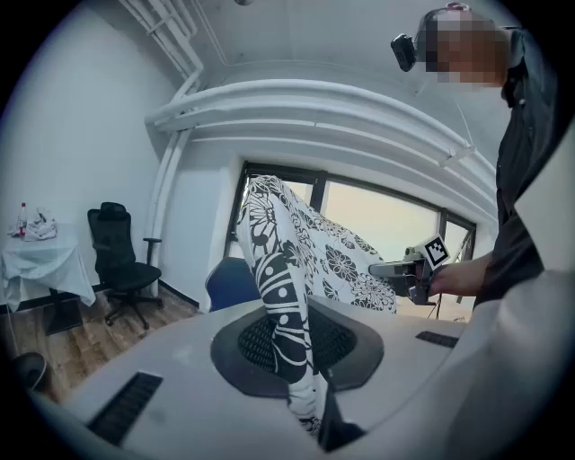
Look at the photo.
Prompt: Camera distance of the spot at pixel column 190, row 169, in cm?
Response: Somewhere near 118 centimetres.

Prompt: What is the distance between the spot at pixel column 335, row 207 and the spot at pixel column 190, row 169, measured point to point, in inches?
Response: My estimate is 62 inches.

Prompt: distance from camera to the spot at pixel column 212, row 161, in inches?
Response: Approximately 45 inches.

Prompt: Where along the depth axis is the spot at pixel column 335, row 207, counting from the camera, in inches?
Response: Around 51 inches.

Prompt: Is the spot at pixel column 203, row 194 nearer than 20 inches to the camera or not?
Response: No.

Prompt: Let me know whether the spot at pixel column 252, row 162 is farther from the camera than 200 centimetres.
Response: No.

